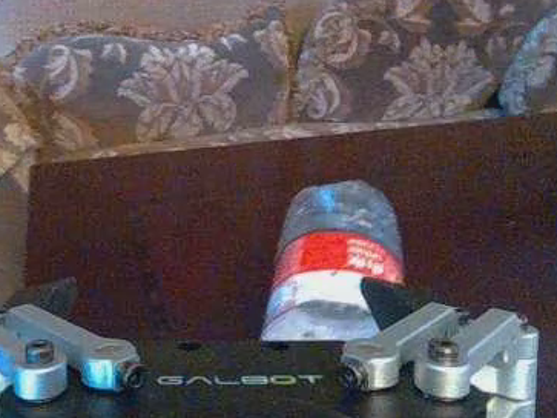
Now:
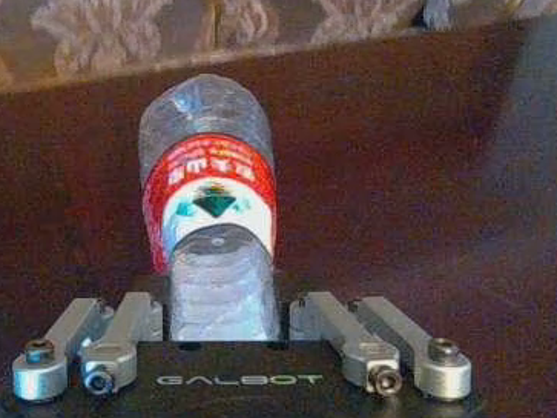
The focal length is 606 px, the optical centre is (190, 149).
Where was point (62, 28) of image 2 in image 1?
[145, 98]
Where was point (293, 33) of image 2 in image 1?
[365, 109]
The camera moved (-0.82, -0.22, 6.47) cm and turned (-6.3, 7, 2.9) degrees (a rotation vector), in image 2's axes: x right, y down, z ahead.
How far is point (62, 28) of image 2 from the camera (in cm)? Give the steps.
Same point in image 1: (145, 98)
Lens distortion: small
Corrected for the turn = (145, 98) rotated by (6.3, -7, -2.9) degrees = (64, 33)
Shift in y = 33 - 28 = 5 px, too small to triangulate
Depth by eye ≈ 130.1 cm
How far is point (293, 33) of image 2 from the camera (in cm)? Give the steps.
Same point in image 1: (365, 109)
Lens distortion: small
Corrected for the turn = (365, 109) rotated by (6.3, -7, -2.9) degrees = (285, 36)
Shift in x = 285 - 293 = -8 px, too small to triangulate
Depth by eye ≈ 146.7 cm
